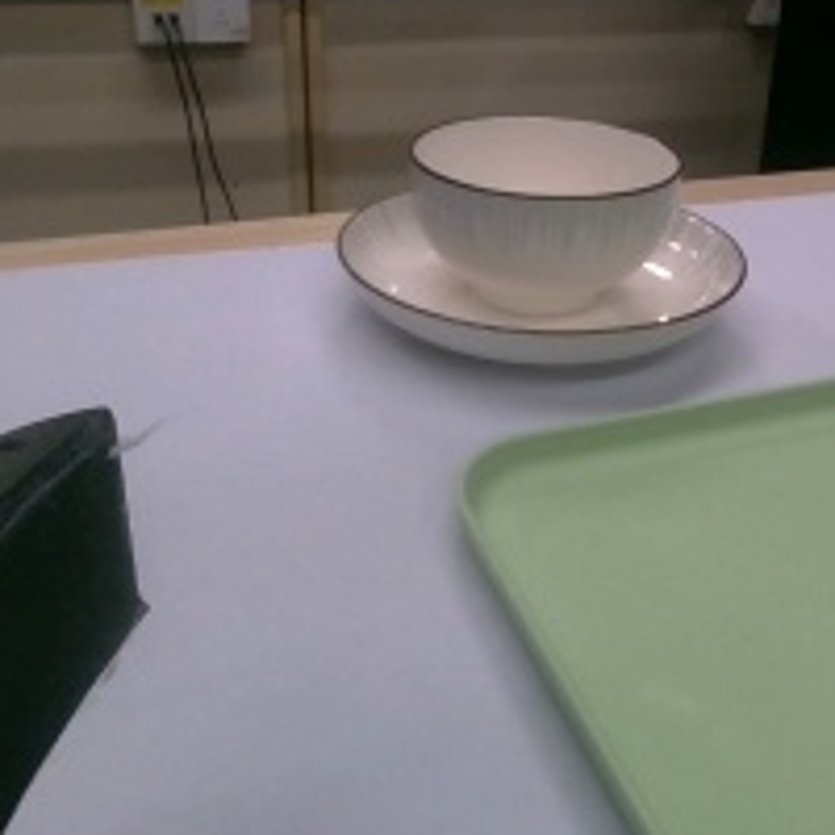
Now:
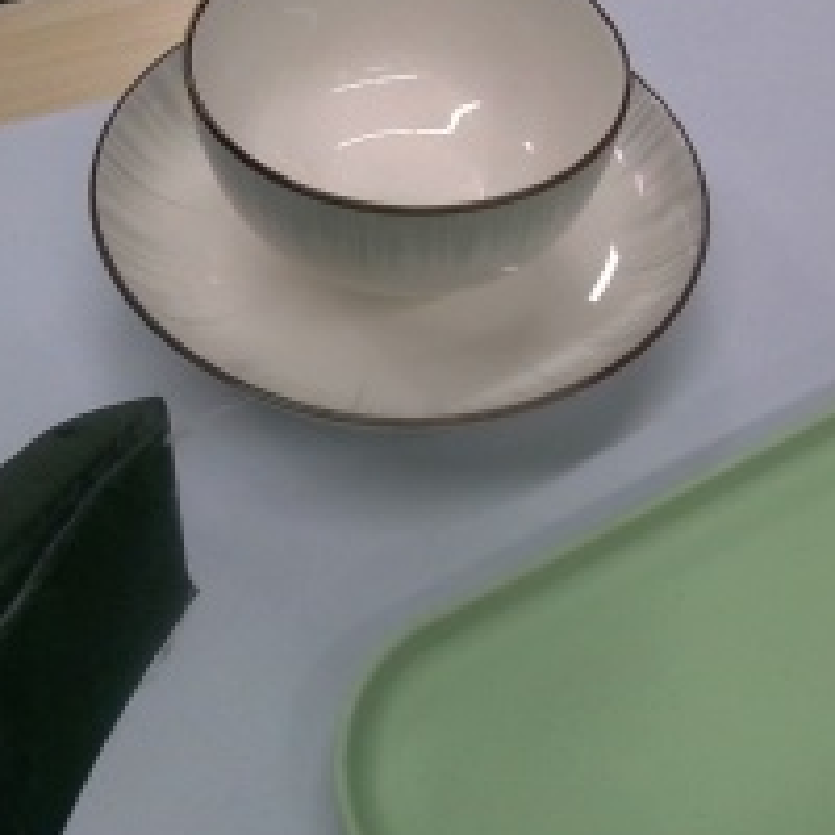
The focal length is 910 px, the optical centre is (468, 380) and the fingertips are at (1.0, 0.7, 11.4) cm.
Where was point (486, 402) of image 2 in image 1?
[583, 328]
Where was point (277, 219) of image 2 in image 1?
[457, 222]
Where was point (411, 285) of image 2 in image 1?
[534, 276]
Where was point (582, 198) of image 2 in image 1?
[648, 239]
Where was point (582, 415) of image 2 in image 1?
[656, 385]
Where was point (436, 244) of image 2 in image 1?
[551, 228]
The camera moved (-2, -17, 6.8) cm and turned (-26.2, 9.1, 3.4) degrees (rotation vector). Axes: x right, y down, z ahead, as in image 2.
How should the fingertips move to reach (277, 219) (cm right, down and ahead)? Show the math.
In image 1: (457, 222)
Lens distortion: small
Without the rotation = (457, 222) rotated by (26.2, -9.1, -3.4) degrees = (263, -285)
Shift in y = -285 - 219 = -504 px
Pixels from centre = -285 - 380 = -665 px
Depth = (focal length * move down - pixels from centre * move ahead) / shift = (910 * (-17) - (-665) * 6.8) / (-504) = (-15470 - (-4522)) / (-504) = -10948 / (-504) = 21.7 cm
Right of the camera = (x - centre x) * depth / focal length = (277 - 468) * 21.7 / 910 = -4.6 cm
Down from the camera = (y - centre y) * depth / focal length = (219 - 380) * 21.7 / 910 = -3.8 cm
From the fingertips = (right, down, depth) - fingertips = (-4.6, -3.8, 21.7) - (1.0, 0.7, 11.4) = (-5.6, -4.5, 10.3) cm
Between the fingers? no
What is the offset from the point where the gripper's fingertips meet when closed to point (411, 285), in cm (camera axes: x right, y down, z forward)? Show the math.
In image 1: (534, 276)
Lens distortion: small
Without the rotation = (534, 276) rotated by (26.2, -9.1, -3.4) degrees = (364, -206)
Shift in y = -206 - 285 = -491 px
Pixels from centre = -206 - 380 = -586 px
Depth = (focal length * move down - pixels from centre * move ahead) / shift = (910 * (-17) - (-586) * 6.8) / (-491) = (-15470 - (-3984.8)) / (-491) = -11485.2 / (-491) = 23.4 cm
Right of the camera = (x - centre x) * depth / focal length = (411 - 468) * 23.4 / 910 = -1.5 cm
Down from the camera = (y - centre y) * depth / focal length = (285 - 380) * 23.4 / 910 = -2.4 cm
From the fingertips = (right, down, depth) - fingertips = (-1.5, -2.4, 23.4) - (1.0, 0.7, 11.4) = (-2.5, -3.1, 12.0) cm
Between the fingers? no
